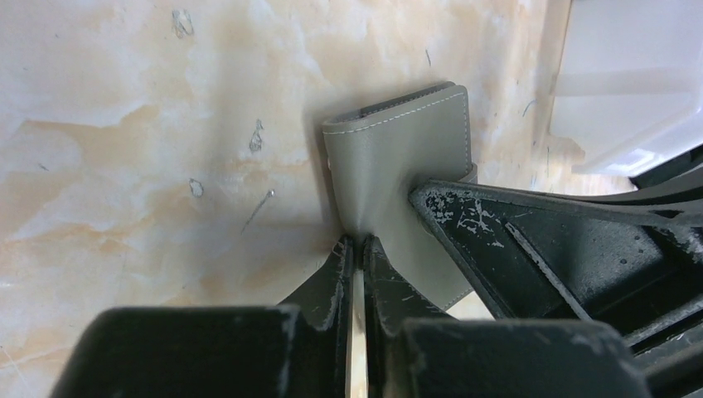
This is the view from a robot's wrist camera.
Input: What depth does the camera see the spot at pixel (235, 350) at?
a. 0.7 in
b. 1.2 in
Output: b.
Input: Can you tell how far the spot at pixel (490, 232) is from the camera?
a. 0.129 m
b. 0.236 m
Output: a.
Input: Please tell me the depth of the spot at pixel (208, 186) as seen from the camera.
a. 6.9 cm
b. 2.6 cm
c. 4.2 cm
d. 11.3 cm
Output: d.
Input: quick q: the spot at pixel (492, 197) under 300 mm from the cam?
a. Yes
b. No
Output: a.
